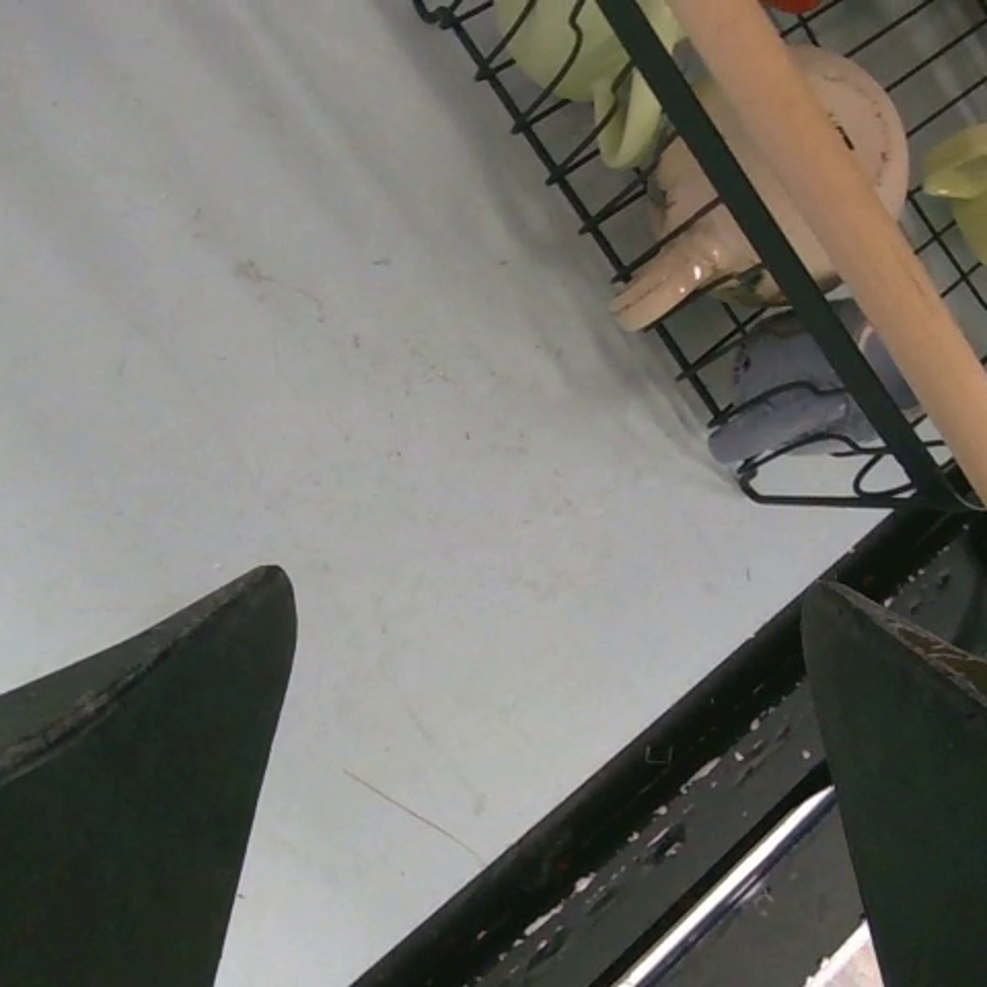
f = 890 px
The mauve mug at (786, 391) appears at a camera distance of 36.7cm.
